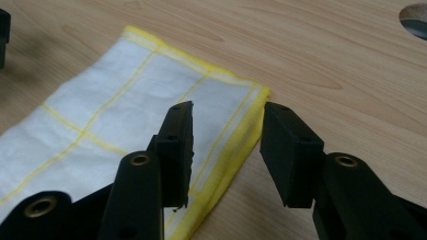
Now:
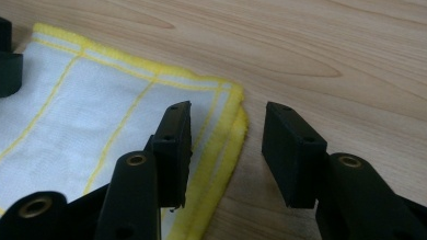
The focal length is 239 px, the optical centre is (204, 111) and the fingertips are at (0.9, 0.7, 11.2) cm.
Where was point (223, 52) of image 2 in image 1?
[258, 62]
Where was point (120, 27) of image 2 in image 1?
[183, 36]
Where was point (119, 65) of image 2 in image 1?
[183, 61]
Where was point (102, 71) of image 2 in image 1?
[171, 63]
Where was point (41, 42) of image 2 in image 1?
[130, 38]
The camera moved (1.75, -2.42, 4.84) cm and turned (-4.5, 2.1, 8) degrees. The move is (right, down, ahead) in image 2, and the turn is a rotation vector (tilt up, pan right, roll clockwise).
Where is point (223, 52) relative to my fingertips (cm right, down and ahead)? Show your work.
In image 1: (258, 62)
Lens distortion: small
Corrected for the turn = (258, 62) rotated by (4.5, -2.1, -8) degrees = (241, 36)
Parallax in x = 241 - 223 = 18 px
Pixels from centre = 241 - 204 = 37 px
Depth = (focal length · move right - pixels from centre · move ahead) / parallax = (239 · 1.75 - 37 · 4.84) / 18 = (418.25 - 179.08) / 18 = 239.17 / 18 = 13.3 cm
Right of the camera = (x - centre x) · depth / focal length = (223 - 204) · 13.3 / 239 = 1.1 cm
Down from the camera = (y - centre y) · depth / focal length = (52 - 111) · 13.3 / 239 = -3.3 cm
Offset = (right, down, depth) - fingertips = (1.1, -3.3, 13.3) - (0.9, 0.7, 11.2) = (0.2, -4.0, 2.1) cm
Between the fingers? no
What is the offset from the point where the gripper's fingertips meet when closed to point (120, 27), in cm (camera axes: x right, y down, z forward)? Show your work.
In image 1: (183, 36)
Lens distortion: small
Corrected for the turn = (183, 36) rotated by (4.5, -2.1, -8) degrees = (162, 19)
Parallax in x = 162 - 120 = 42 px
Pixels from centre = 162 - 204 = -42 px
Depth = (focal length · move right - pixels from centre · move ahead) / parallax = (239 · 1.75 - (-42) · 4.84) / 42 = (418.25 - (-203.28)) / 42 = 621.53 / 42 = 14.8 cm
Right of the camera = (x - centre x) · depth / focal length = (120 - 204) · 14.8 / 239 = -5.2 cm
Down from the camera = (y - centre y) · depth / focal length = (27 - 111) · 14.8 / 239 = -5.2 cm
Offset = (right, down, depth) - fingertips = (-5.2, -5.2, 14.8) - (0.9, 0.7, 11.2) = (-6.1, -5.9, 3.6) cm
Between the fingers? no
